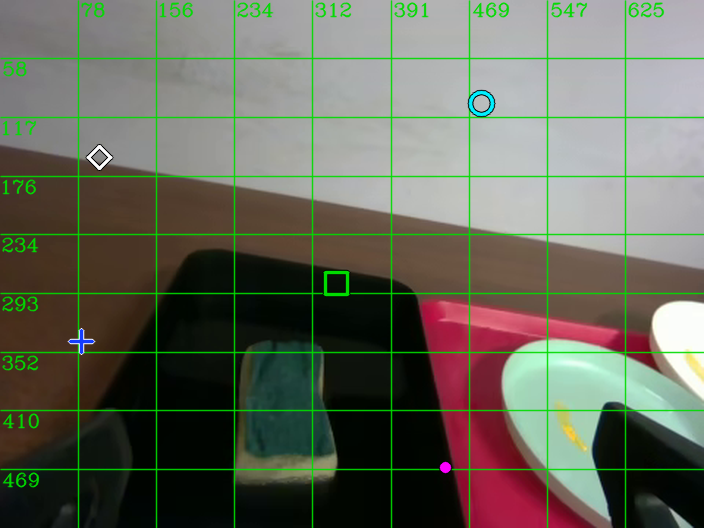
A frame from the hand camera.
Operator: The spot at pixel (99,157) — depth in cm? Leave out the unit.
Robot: 58.5
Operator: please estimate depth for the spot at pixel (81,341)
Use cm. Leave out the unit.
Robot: 33.0
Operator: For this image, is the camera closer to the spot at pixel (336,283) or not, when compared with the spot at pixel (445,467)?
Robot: No.
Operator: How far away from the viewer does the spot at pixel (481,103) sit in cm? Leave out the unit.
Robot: 57.3
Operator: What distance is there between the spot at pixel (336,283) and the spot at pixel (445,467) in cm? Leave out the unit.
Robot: 17.6
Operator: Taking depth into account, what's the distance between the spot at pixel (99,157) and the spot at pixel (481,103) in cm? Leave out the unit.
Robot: 47.0
